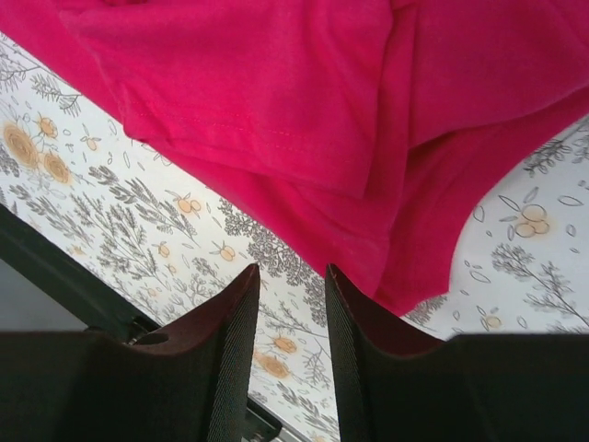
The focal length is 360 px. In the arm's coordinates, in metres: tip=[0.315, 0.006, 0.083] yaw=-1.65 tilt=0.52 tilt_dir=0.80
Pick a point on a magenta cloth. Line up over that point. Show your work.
Magenta cloth: at (356, 123)
Where the gripper would land: (329, 218)
Gap right in the picture ~ 0.010 m
Gap up in the picture ~ 0.051 m
Picture right, in the arm's axes = (cos(yaw), sin(yaw)) = (cos(-1.65), sin(-1.65)) = (-0.079, -0.997)
Picture up, in the arm's axes = (-sin(yaw), cos(yaw)) = (0.997, -0.079)
Move = gap right * picture right + gap up * picture up = 0.010 * (-0.079, -0.997) + 0.051 * (0.997, -0.079) = (0.050, -0.014) m
New position = tip + move = (0.315, 0.006) + (0.050, -0.014) = (0.365, -0.008) m
Length of the move = sqrt(0.050**2 + (-0.014)**2) = 0.052 m
Lined up to begin with (within 0.02 m)? 0.052 >= 0.02, so no
